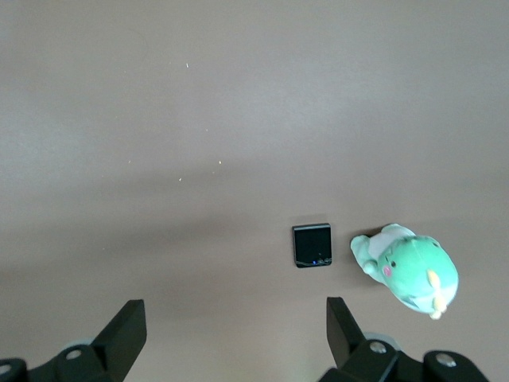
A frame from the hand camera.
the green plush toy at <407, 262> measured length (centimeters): 15.7
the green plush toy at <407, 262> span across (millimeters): 95
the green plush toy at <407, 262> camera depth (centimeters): 43.6
